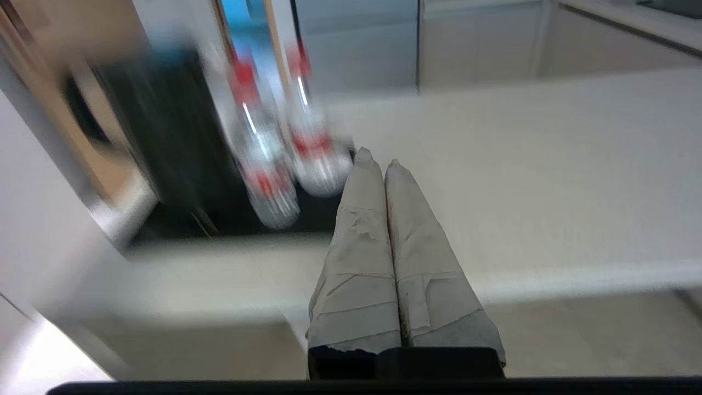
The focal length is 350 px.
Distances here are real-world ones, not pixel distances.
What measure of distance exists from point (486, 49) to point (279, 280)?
1.983 m

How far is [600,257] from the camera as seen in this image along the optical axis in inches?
17.20

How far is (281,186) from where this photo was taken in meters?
0.522

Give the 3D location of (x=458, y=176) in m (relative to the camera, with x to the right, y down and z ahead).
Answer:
(0.167, -0.035, 0.561)

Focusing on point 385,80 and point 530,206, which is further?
point 385,80

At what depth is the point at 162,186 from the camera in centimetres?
54.1

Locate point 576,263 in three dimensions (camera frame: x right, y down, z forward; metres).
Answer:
(0.275, 0.079, 0.432)

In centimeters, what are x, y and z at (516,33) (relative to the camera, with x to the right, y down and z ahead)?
(89.2, -90.0, 190.5)

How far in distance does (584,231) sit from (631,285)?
0.266ft

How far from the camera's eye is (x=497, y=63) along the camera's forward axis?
79.51 inches

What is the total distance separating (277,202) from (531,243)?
35.3cm

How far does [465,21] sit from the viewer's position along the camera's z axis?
1.866 metres

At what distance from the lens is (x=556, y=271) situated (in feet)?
1.389

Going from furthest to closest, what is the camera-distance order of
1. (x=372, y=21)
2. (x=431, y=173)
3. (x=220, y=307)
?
(x=372, y=21), (x=431, y=173), (x=220, y=307)

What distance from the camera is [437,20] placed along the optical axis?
1.858 meters

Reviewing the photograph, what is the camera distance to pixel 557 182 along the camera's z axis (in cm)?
54.0

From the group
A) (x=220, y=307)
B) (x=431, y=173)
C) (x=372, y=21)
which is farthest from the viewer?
(x=372, y=21)

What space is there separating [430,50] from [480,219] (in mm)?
1722

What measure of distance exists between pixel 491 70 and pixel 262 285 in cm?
204.7

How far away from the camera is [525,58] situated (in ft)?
6.570

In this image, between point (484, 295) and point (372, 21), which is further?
point (372, 21)

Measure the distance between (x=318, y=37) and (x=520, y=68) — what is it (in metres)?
1.176
